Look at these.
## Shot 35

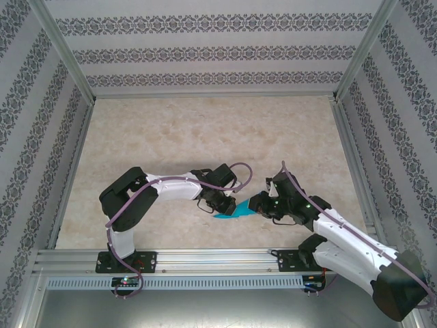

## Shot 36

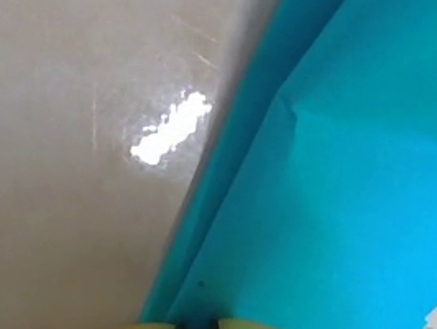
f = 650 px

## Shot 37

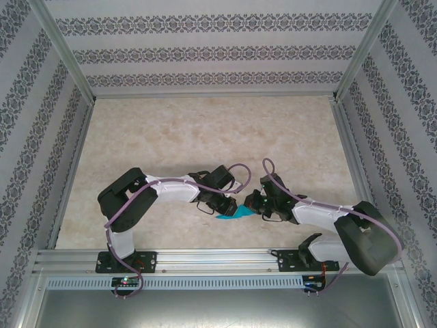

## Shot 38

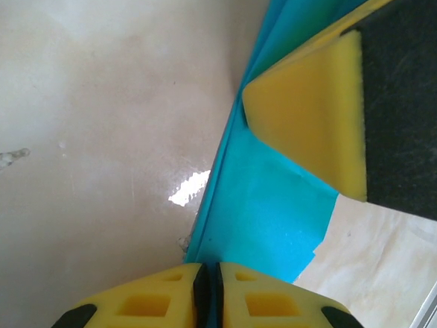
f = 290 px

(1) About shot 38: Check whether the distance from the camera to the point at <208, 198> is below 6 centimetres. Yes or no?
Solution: no
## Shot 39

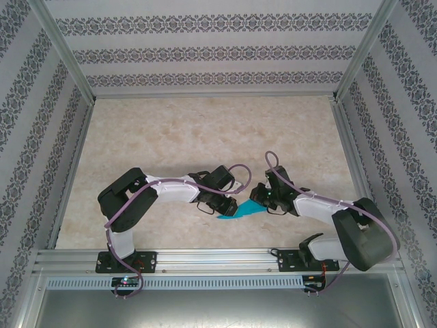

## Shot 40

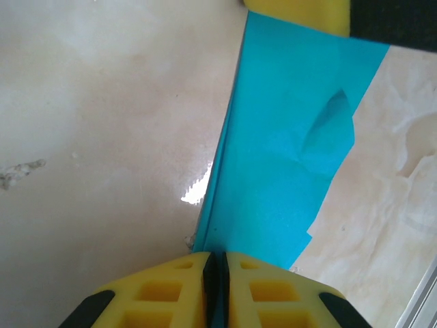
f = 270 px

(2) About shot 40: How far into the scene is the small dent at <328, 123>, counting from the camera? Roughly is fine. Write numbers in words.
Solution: eleven centimetres
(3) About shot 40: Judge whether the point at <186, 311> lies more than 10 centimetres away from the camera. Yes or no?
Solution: no
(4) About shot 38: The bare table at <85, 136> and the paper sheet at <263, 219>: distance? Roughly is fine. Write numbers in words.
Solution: six centimetres
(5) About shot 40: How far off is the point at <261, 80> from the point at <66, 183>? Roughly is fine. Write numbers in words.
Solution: seven centimetres
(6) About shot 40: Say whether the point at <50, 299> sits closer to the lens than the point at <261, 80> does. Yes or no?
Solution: yes
